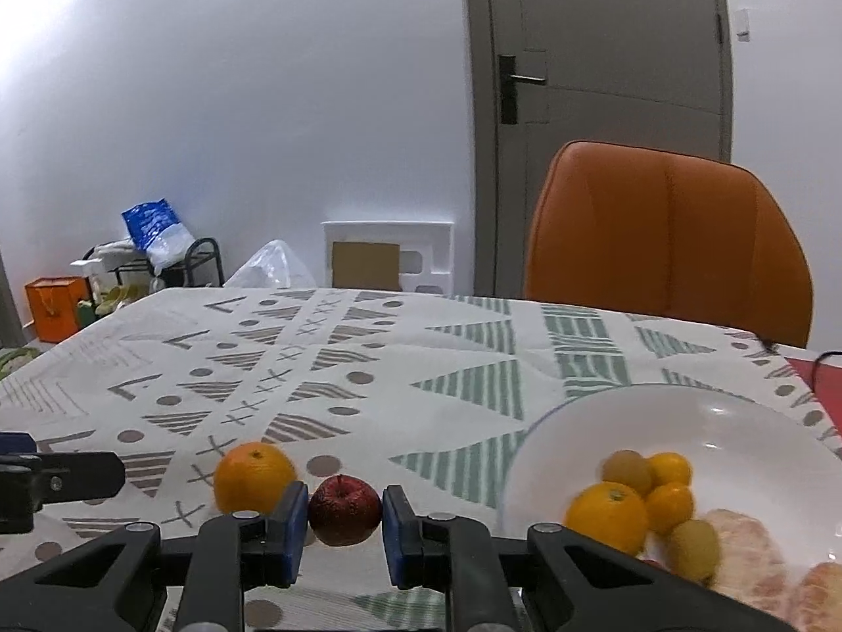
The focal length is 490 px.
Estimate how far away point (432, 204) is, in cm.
157.2
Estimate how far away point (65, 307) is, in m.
2.133
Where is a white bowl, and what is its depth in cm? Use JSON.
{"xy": [729, 416], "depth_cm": 21.1}
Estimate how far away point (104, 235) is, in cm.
205.2
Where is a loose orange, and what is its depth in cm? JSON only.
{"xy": [254, 477], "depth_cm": 21.5}
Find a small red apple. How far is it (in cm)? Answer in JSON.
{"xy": [345, 510], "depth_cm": 12.0}
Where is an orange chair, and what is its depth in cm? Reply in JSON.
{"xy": [664, 239], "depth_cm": 58.9}
